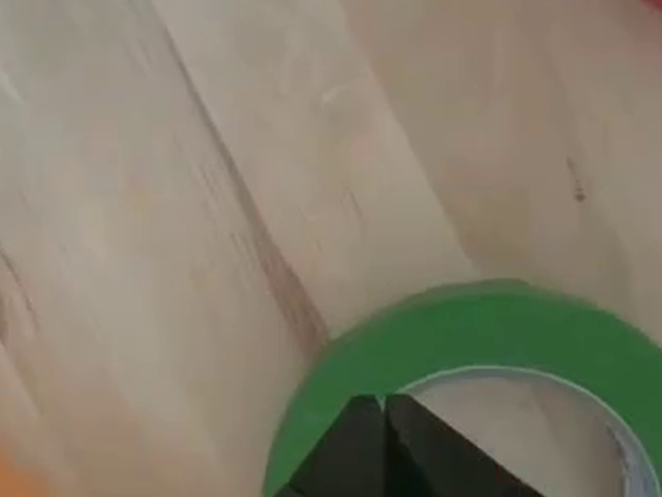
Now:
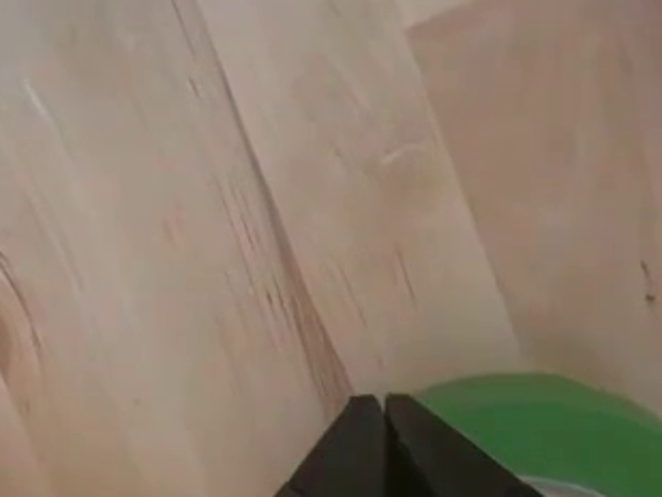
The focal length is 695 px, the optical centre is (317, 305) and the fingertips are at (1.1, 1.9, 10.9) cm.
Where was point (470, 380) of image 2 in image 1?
[427, 293]
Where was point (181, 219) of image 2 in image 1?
[146, 177]
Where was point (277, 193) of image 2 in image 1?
[230, 141]
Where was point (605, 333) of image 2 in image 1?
[542, 233]
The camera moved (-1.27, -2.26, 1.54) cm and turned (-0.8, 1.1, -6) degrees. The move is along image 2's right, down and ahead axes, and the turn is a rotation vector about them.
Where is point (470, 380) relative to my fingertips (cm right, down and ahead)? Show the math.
In image 1: (427, 293)
Lens distortion: small
Without the rotation = (427, 293) rotated by (0.8, -1.1, 6) degrees = (415, 294)
Shift in y = 294 - 380 = -86 px
Pixels from centre = 294 - 305 = -11 px
Depth = (focal length * move down - pixels from centre * move ahead) / shift = (695 * (-2.26) - (-11) * 1.54) / (-86) = (-1570.7 - (-16.94)) / (-86) = -1553.76 / (-86) = 18.1 cm
Right of the camera = (x - centre x) * depth / focal length = (470 - 317) * 18.1 / 695 = 4.0 cm
Down from the camera = (y - centre y) * depth / focal length = (380 - 305) * 18.1 / 695 = 2.0 cm
Offset = (right, down, depth) - fingertips = (4.0, 2.0, 18.1) - (1.1, 1.9, 10.9) = (2.9, 0.1, 7.2) cm
Is that point where the fingertips would close? no
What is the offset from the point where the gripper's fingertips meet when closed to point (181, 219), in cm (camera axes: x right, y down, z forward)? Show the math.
In image 1: (146, 177)
Lens distortion: small
Without the rotation = (146, 177) rotated by (0.8, -1.1, 6) degrees = (146, 148)
Shift in y = 148 - 219 = -71 px
Pixels from centre = 148 - 305 = -157 px
Depth = (focal length * move down - pixels from centre * move ahead) / shift = (695 * (-2.26) - (-157) * 1.54) / (-71) = (-1570.7 - (-241.78)) / (-71) = -1328.92 / (-71) = 18.7 cm
Right of the camera = (x - centre x) * depth / focal length = (181 - 317) * 18.7 / 695 = -3.7 cm
Down from the camera = (y - centre y) * depth / focal length = (219 - 305) * 18.7 / 695 = -2.3 cm
Offset = (right, down, depth) - fingertips = (-3.7, -2.3, 18.7) - (1.1, 1.9, 10.9) = (-4.8, -4.2, 7.8) cm
Is that point where the fingertips would close? no
